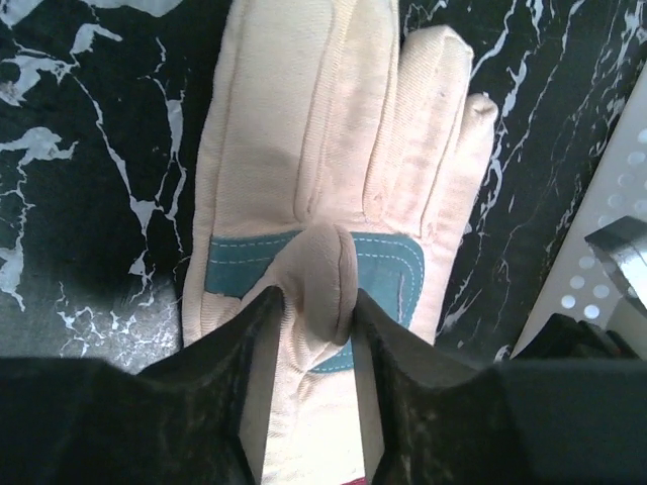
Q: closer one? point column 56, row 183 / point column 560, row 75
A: point column 56, row 183
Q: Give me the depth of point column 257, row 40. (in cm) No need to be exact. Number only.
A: 13
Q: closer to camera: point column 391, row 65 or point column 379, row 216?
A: point column 391, row 65
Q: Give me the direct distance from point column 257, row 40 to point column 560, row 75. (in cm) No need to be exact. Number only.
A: 19
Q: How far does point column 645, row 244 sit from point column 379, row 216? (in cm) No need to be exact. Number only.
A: 12
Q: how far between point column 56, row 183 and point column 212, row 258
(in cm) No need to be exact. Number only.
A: 5
